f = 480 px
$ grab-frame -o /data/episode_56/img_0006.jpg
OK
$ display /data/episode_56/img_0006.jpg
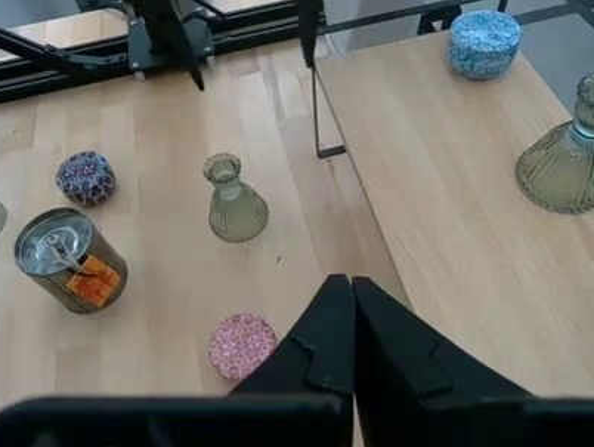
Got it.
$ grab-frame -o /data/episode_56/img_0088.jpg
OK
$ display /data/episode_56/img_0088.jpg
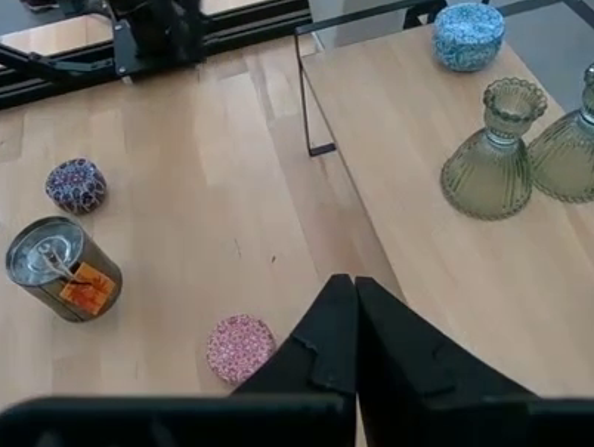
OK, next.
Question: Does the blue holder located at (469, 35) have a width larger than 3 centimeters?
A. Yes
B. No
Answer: A.

